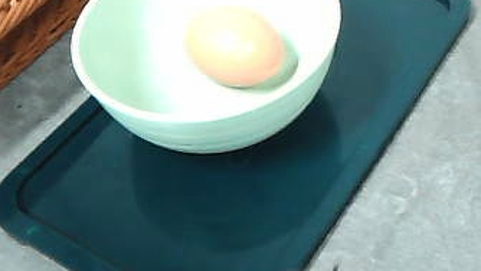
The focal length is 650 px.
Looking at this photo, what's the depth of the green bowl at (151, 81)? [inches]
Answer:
14 in.
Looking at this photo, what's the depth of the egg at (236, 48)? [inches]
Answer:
13 in.
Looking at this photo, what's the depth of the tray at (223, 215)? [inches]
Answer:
13 in.
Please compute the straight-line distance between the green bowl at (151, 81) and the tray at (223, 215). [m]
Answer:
0.09 m.
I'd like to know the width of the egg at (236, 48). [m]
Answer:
0.06 m.
